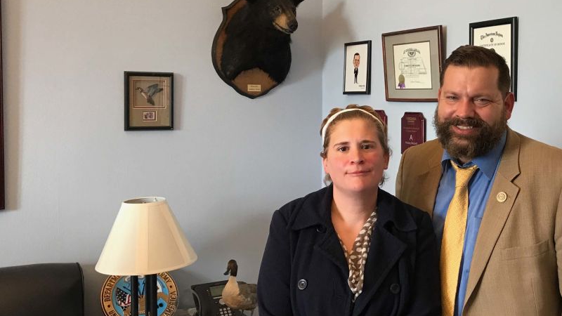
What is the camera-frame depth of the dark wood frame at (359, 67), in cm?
272.9
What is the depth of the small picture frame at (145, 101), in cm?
260.4
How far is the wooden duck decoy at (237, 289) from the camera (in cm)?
248.8
